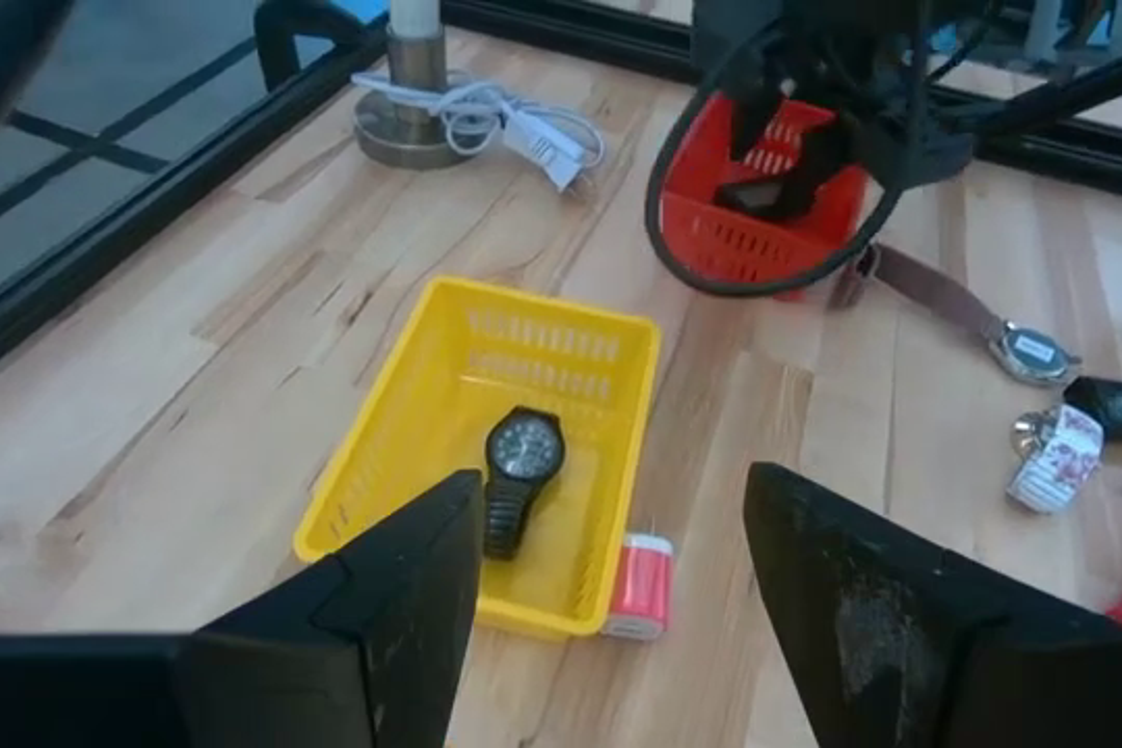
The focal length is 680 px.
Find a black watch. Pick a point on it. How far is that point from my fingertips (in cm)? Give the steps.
Where the fingertips would meet: at (623, 498), depth ~ 11.0 cm
Black watch: at (526, 445), depth ~ 31.3 cm
Ahead = object depth - fingertip depth = 31.3 - 11.0 = 20.3 cm
Right of the fingertips ~ -2.6 cm
Down from the fingertips ~ 1.1 cm
Total distance = sqrt(ahead**2 + right**2 + down**2) = sqrt(20.3**2 + (-2.6)**2 + 1.1**2) = 20.5 cm
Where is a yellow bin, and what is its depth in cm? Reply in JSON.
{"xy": [503, 350], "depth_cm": 34.3}
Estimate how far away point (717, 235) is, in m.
0.395
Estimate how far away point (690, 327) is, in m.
0.399
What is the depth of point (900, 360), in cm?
39.4
